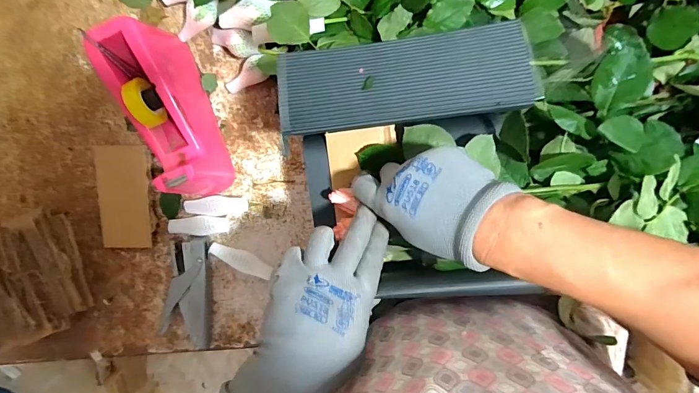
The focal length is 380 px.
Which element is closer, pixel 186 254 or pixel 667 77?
pixel 667 77

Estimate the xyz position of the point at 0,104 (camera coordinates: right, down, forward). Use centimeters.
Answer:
(-48.4, -12.8, 51.9)

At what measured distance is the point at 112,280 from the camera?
0.54 m

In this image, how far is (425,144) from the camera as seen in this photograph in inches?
15.18

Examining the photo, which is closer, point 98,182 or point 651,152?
point 651,152

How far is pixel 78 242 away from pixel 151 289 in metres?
0.13

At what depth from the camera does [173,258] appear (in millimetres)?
505

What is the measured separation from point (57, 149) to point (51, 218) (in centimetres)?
9.6

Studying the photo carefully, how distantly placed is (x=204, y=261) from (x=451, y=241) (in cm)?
34.4

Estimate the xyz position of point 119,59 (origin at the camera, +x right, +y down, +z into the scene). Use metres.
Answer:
(-0.251, -0.149, 0.414)

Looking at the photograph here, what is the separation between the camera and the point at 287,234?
0.51 meters

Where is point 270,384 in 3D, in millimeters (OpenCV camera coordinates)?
(-58, 138, 275)

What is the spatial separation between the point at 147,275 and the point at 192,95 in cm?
25.8

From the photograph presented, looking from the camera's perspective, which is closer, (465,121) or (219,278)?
(465,121)

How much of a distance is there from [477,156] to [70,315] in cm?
54.4

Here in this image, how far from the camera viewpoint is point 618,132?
359 millimetres

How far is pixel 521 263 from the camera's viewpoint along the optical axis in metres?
0.28

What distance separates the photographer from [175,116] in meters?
0.43

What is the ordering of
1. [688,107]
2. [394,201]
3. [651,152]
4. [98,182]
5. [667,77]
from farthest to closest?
[98,182], [688,107], [667,77], [651,152], [394,201]

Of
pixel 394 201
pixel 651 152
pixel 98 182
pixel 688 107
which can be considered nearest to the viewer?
pixel 394 201

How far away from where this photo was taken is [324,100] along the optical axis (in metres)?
0.34

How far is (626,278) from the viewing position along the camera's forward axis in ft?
0.83

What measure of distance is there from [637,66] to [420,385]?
35.0cm
